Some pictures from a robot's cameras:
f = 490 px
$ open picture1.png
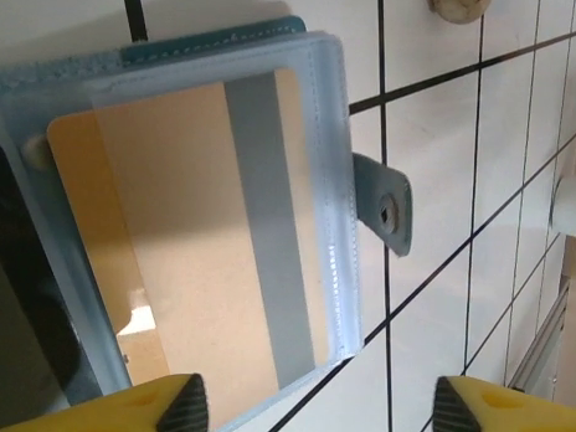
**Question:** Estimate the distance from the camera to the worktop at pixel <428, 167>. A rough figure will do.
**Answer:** 226 mm

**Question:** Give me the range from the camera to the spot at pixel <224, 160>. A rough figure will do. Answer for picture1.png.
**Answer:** 110 mm

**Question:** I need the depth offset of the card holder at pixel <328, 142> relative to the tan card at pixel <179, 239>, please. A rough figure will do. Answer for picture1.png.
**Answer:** 22 mm

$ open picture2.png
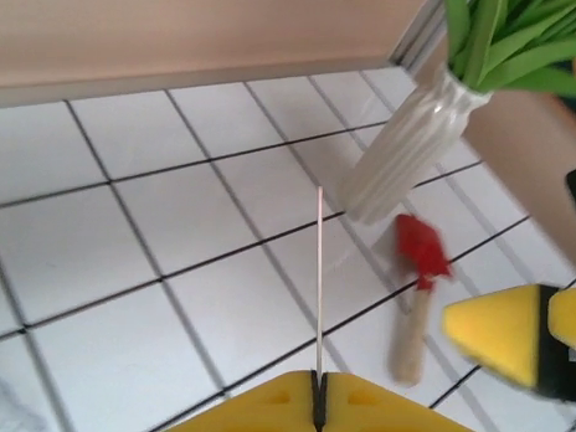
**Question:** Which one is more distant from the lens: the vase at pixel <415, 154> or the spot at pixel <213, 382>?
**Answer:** the vase at pixel <415, 154>

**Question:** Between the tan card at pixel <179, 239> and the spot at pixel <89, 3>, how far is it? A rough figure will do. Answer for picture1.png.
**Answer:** 50 mm

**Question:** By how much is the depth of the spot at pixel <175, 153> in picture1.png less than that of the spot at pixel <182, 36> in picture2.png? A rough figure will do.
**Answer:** 419 mm

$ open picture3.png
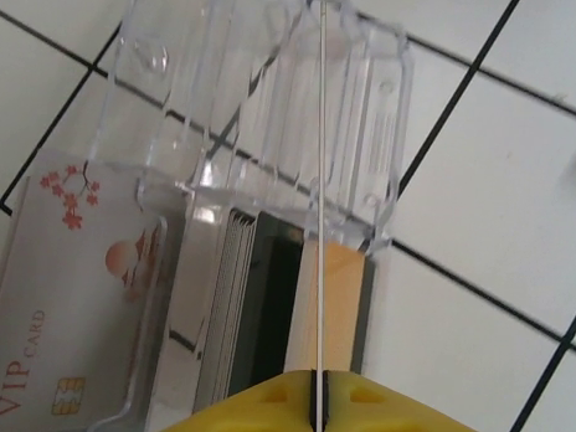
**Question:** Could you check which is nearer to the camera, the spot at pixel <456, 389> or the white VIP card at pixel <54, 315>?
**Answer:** the white VIP card at pixel <54, 315>

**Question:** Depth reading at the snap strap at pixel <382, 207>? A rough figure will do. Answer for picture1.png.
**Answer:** 141 mm

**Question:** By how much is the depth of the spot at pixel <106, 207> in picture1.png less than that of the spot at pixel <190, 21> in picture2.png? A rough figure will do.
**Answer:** 417 mm

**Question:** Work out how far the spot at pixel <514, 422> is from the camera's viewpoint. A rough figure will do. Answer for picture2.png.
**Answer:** 443 mm

